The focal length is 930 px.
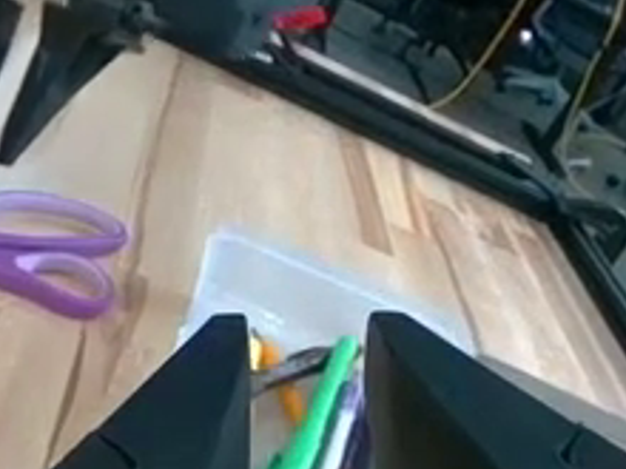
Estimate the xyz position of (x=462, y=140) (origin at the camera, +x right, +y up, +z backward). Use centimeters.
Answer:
(13.3, 8.5, -84.7)

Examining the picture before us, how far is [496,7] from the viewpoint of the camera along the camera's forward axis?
12.456 ft

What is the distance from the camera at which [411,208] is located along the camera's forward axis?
690mm

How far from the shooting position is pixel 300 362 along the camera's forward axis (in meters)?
0.377

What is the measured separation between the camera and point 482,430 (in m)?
0.076

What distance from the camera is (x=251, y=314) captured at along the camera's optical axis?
1.430ft

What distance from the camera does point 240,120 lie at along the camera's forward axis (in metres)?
0.667

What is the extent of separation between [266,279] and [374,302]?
54mm

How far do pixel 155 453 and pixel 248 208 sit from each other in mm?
484

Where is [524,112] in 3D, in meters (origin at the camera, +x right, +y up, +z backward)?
(0.902, 0.528, -4.046)

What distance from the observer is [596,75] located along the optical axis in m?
3.935

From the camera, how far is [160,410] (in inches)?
3.09

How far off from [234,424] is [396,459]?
0.018 m

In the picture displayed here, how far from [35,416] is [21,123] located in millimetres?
125

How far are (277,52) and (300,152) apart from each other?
0.456ft

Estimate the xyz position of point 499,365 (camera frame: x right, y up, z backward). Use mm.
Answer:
(105, -75, -543)

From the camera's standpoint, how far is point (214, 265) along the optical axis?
425 millimetres

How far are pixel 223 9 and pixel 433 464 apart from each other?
11.46 inches
